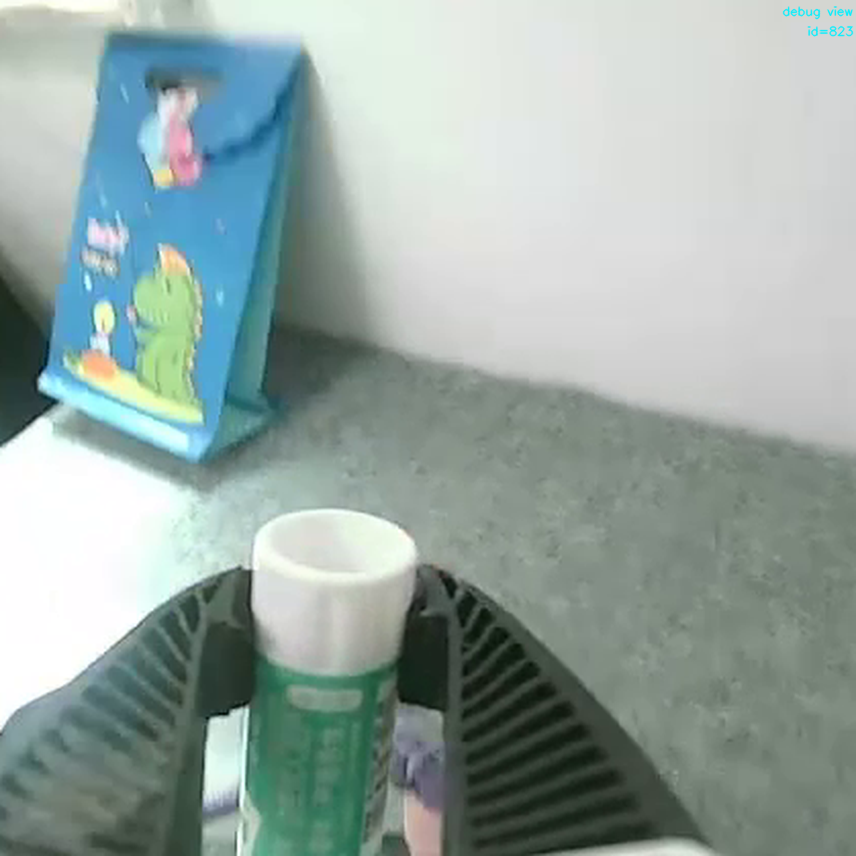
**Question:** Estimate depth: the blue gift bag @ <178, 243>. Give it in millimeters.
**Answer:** 632

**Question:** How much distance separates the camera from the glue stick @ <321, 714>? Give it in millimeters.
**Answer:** 119

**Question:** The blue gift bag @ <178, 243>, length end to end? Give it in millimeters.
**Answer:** 278

